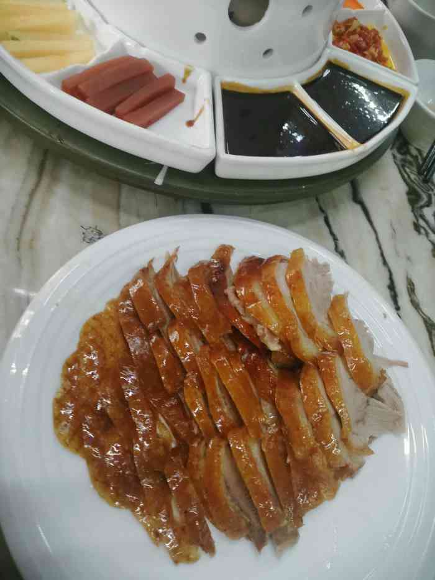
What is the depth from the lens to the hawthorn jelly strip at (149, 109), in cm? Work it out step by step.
Edges: (130, 123), (183, 93)
Real size across the view ≈ 5.0 cm
Size in pixels = sqrt((183 - 130)^2 + (123 - 93)^2) = 61 px
Focal length ≈ 450 px
Depth = focal length * real size / size in pixels = 450 * 5.0 / 61 = 36.9 cm
